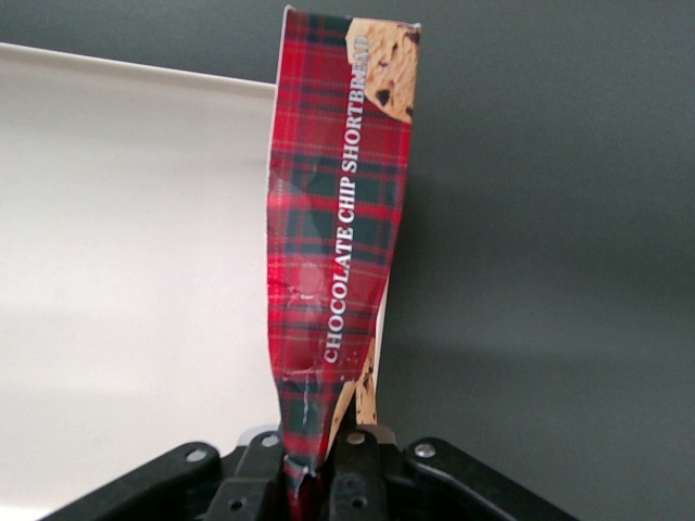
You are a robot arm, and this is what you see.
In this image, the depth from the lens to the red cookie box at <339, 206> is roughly 10.8 centimeters.
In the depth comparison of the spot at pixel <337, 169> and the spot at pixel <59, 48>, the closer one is the spot at pixel <337, 169>.
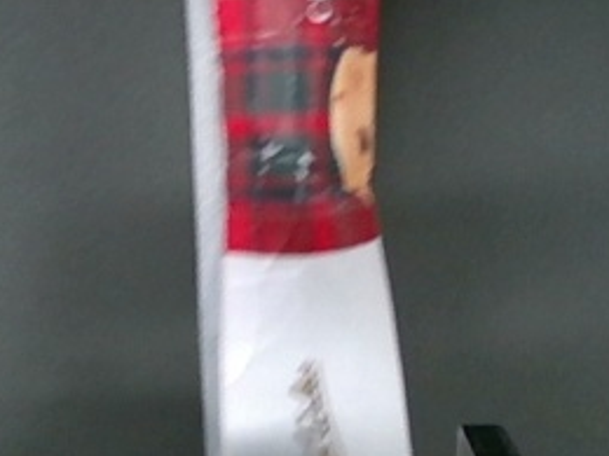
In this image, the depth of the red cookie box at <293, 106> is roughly 18.1 centimeters.
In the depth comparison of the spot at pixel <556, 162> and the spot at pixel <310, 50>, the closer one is the spot at pixel <310, 50>.
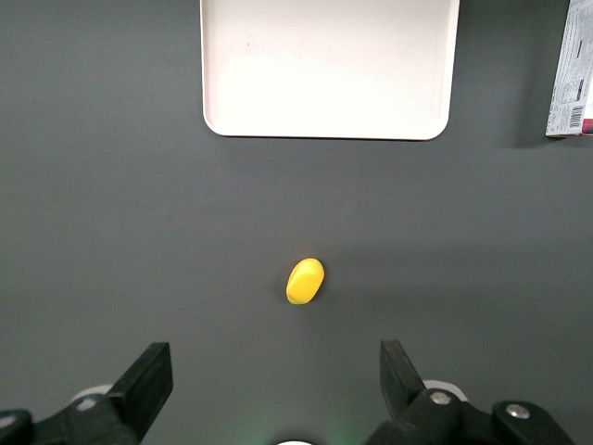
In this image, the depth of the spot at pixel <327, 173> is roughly 58.5 centimeters.
